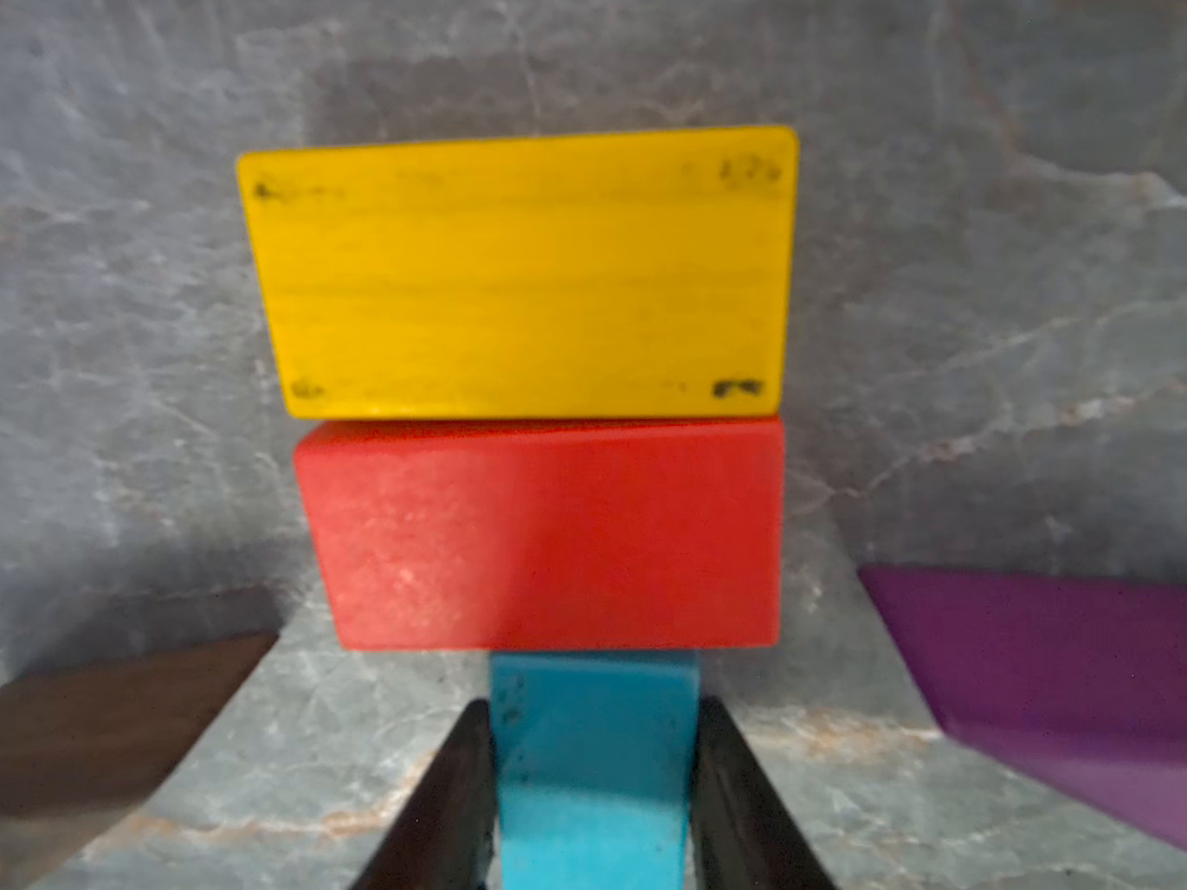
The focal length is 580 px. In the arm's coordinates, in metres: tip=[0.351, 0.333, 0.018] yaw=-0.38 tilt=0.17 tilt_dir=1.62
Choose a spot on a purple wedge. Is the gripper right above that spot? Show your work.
Purple wedge: pixel (1156, 729)
Where the gripper would land: (588, 741)
Error right in the image ~ 0.064 m
Error up in the image ~ 0.026 m
Image right, in the arm's axes = (cos(yaw), sin(yaw)) = (cos(-0.38), sin(-0.38)) = (0.929, -0.371)
Image up, in the arm's axes = (-sin(yaw), cos(yaw)) = (0.371, 0.929)
Move = error right * image right + error up * image up = 0.064 * (0.929, -0.371) + 0.026 * (0.371, 0.929) = (0.069, 0.000) m
Goal = tip + move = (0.351, 0.333) + (0.069, 0.000) = (0.420, 0.333) m
Distance to move = sqrt(0.069**2 + 0.000**2) = 0.069 m
Lined up (within 0.02 m)? 0.069 >= 0.02, so no
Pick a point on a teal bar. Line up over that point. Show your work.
Teal bar: pixel (593, 765)
Where the gripper would land: (588, 741)
Error right in the image ~ 0.002 m
Error up in the image ~ 0.004 m
Image right, in the arm's axes = (cos(yaw), sin(yaw)) = (cos(-0.38), sin(-0.38)) = (0.929, -0.371)
Image up, in the arm's axes = (-sin(yaw), cos(yaw)) = (0.371, 0.929)
Move = error right * image right + error up * image up = 0.002 * (0.929, -0.371) + 0.004 * (0.371, 0.929) = (0.003, 0.003) m
Goal = tip + move = (0.351, 0.333) + (0.003, 0.003) = (0.354, 0.336) m
Distance to move = sqrt(0.003**2 + 0.003**2) = 0.004 m
Already lined up (within 0.02 m)? 0.004 < 0.02, so yes
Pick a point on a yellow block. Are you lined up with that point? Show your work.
Yellow block: pixel (521, 274)
Where the gripper would land: (588, 741)
Error right in the image ~ -0.008 m
Error up in the image ~ 0.070 m
Image right, in the arm's axes = (cos(yaw), sin(yaw)) = (cos(-0.38), sin(-0.38)) = (0.929, -0.371)
Image up, in the arm's axes = (-sin(yaw), cos(yaw)) = (0.371, 0.929)
Move = error right * image right + error up * image up = -0.008 * (0.929, -0.371) + 0.070 * (0.371, 0.929) = (0.019, 0.068) m
Goal = tip + move = (0.351, 0.333) + (0.019, 0.068) = (0.370, 0.401) m
Distance to move = sqrt(0.019**2 + 0.068**2) = 0.071 m
Lined up (within 0.02 m)? 0.071 >= 0.02, so no
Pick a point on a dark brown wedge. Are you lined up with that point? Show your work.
Dark brown wedge: pixel (22, 765)
Where the gripper would land: (588, 741)
Error right in the image ~ -0.083 m
Error up in the image ~ 0.003 m
Image right, in the arm's axes = (cos(yaw), sin(yaw)) = (cos(-0.38), sin(-0.38)) = (0.929, -0.371)
Image up, in the arm's axes = (-sin(yaw), cos(yaw)) = (0.371, 0.929)
Move = error right * image right + error up * image up = -0.083 * (0.929, -0.371) + 0.003 * (0.371, 0.929) = (-0.076, 0.034) m
Goal = tip + move = (0.351, 0.333) + (-0.076, 0.034) = (0.275, 0.367) m
Distance to move = sqrt((-0.076)**2 + 0.034**2) = 0.083 m
Lined up (within 0.02 m)? 0.083 >= 0.02, so no
